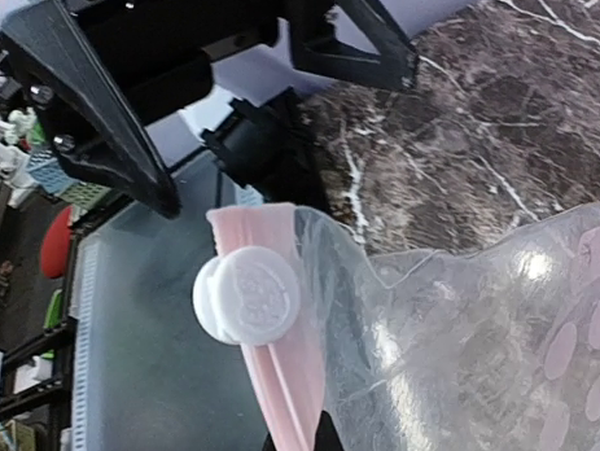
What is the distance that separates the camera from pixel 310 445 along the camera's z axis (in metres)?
0.075

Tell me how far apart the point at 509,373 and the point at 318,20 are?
1.035 feet

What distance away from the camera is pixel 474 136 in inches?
18.37

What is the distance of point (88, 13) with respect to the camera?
0.133 metres

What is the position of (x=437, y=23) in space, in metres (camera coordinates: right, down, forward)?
(0.207, -0.300, 0.597)

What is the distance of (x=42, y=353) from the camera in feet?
2.377

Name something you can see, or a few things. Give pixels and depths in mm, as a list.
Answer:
- white slider (246, 298): 74 mm

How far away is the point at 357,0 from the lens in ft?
0.441

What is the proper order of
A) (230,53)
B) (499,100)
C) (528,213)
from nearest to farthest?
(230,53) → (528,213) → (499,100)

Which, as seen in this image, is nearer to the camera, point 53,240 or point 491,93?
point 491,93

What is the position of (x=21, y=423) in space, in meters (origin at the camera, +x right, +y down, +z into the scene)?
(-0.839, 0.608, 1.074)

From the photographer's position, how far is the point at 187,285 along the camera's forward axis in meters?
0.598

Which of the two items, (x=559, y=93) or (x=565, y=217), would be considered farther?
(x=559, y=93)

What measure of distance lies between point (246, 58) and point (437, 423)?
56.1 cm

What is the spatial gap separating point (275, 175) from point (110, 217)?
474mm

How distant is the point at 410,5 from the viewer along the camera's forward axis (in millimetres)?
594

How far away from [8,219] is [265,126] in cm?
385.4

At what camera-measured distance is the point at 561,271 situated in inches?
13.54
